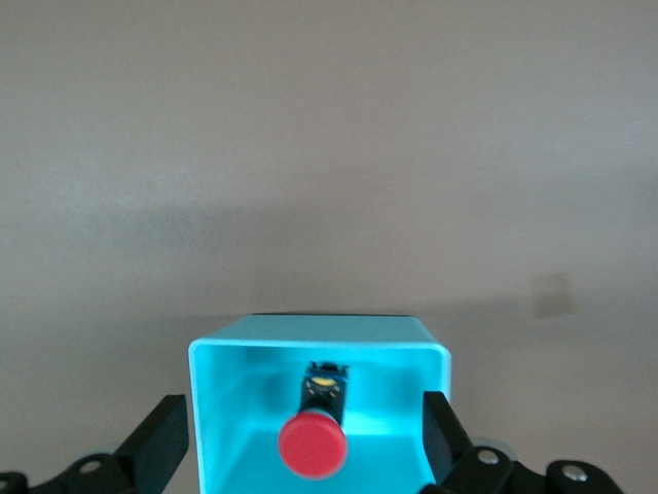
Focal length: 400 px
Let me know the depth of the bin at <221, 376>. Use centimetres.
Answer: 25.3 cm.
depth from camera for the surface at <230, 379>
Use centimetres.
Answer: 26.6 cm.
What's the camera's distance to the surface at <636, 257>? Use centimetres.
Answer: 25.9 cm.
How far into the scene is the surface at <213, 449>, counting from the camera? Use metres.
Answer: 0.243 m.
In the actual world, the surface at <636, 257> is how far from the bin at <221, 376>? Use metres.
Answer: 0.281 m.
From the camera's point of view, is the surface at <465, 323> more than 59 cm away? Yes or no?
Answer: No.
